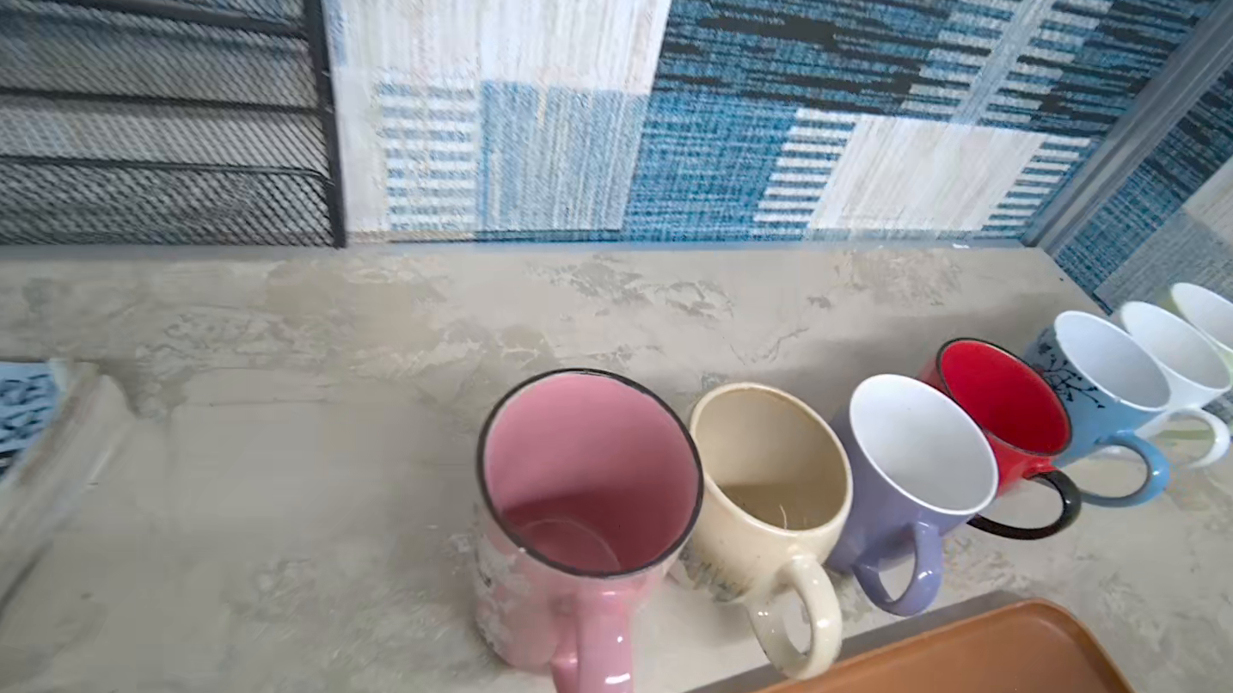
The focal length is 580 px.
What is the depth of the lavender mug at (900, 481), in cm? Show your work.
Actual size ≈ 11.3 cm
Edge pixels: (848, 572), (949, 397)
Apparent size = √((949 − 848)² + (572 − 397)²) = 202 px
Depth = focal length × actual size ÷ apparent size = 580 × 11.3 ÷ 202 = 32.4 cm
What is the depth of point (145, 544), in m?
0.275
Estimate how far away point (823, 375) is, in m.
0.461
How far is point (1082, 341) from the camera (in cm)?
40.2
